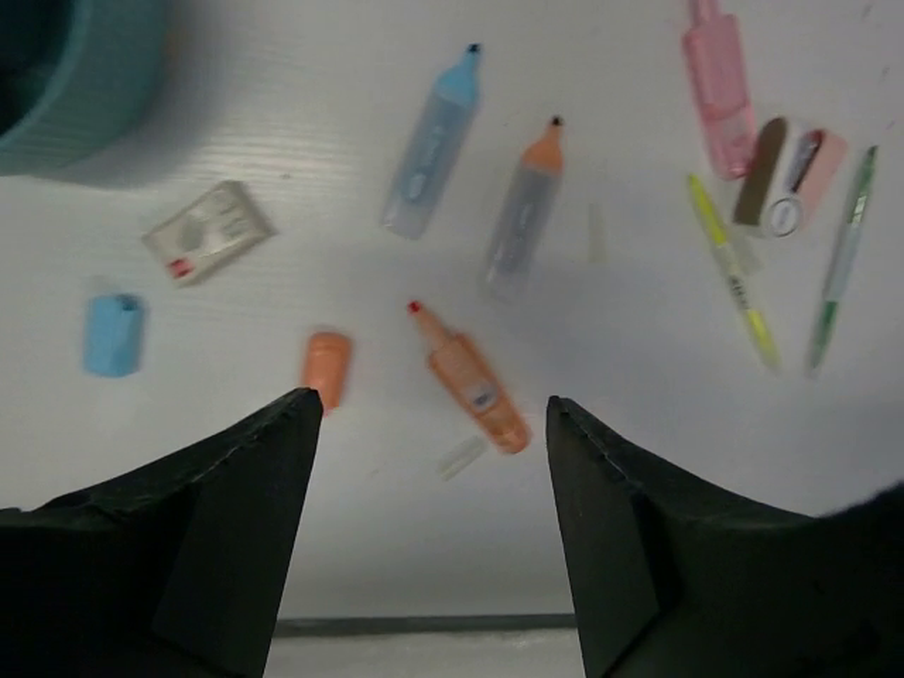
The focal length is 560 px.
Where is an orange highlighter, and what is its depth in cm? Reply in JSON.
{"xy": [471, 379], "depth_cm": 32.0}
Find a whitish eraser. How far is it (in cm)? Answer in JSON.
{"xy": [208, 232], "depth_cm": 27.7}
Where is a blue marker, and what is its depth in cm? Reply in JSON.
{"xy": [431, 141], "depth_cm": 28.5}
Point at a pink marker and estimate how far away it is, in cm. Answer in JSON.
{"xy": [718, 85], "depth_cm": 29.6}
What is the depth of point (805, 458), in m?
0.383
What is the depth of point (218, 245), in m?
0.279
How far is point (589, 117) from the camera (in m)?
0.301
